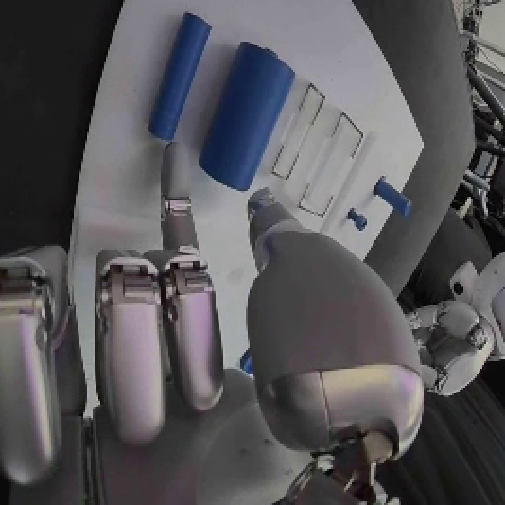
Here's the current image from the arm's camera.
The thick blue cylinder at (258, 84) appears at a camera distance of 4.5 inches.
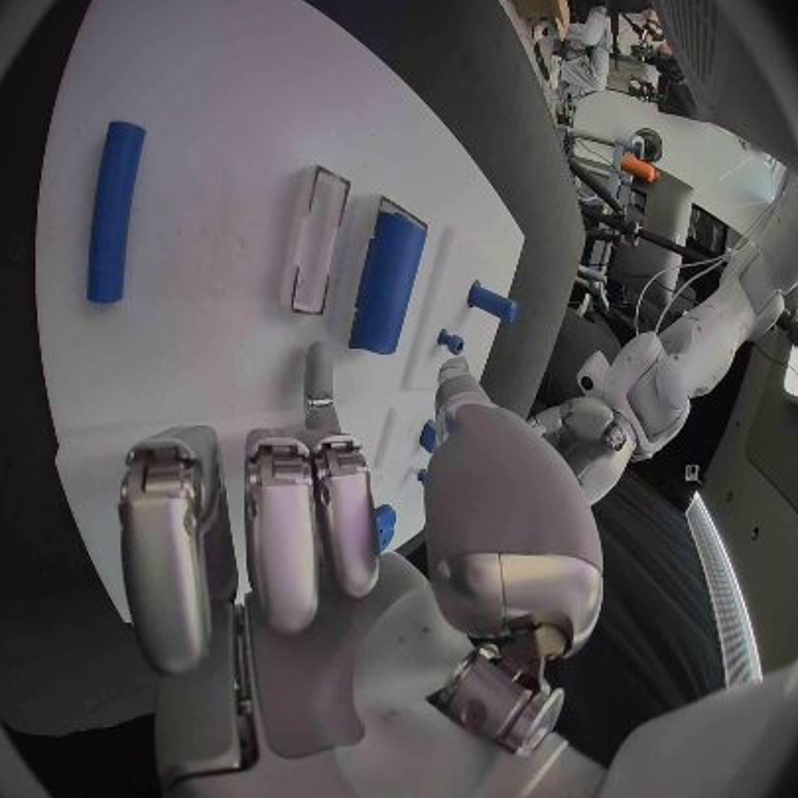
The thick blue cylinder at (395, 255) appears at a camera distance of 4.8 inches.
